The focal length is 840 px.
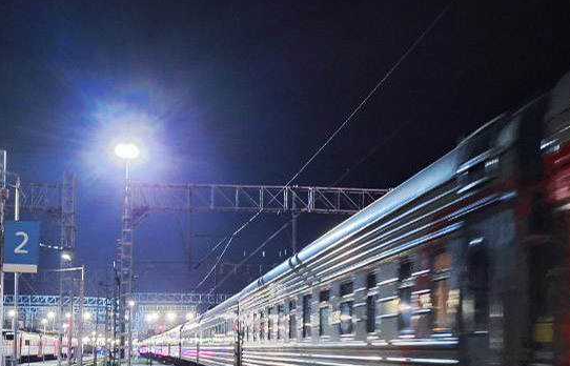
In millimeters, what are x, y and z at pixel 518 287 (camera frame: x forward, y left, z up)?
(5770, -1565, -713)

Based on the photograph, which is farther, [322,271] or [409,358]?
[322,271]

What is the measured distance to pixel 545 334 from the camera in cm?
530

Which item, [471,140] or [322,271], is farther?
[322,271]

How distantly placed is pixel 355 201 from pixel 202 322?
857 centimetres

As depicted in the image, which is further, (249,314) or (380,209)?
(249,314)

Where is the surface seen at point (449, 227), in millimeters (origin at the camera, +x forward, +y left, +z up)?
(7201, -1369, -387)

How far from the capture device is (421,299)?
7726mm

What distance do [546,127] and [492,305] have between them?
1299 millimetres

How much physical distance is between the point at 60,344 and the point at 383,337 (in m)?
32.9

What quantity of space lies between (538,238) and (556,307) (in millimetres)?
553

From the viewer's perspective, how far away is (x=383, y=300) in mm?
8908

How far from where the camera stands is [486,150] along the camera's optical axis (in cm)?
661

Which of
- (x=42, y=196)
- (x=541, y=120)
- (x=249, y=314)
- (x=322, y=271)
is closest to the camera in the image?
(x=541, y=120)

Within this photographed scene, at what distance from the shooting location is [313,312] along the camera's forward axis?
40.8 feet

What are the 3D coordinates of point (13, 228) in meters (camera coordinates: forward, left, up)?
(9.87, 3.25, -0.54)

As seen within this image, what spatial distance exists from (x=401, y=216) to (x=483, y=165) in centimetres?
218

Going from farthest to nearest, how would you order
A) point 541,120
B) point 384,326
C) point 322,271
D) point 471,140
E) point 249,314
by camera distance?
1. point 249,314
2. point 322,271
3. point 384,326
4. point 471,140
5. point 541,120

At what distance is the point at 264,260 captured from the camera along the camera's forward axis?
46.2 m

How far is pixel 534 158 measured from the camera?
5772 mm

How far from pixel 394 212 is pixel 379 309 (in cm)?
104

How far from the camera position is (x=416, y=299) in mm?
7837

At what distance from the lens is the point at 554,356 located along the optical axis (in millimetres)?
5126
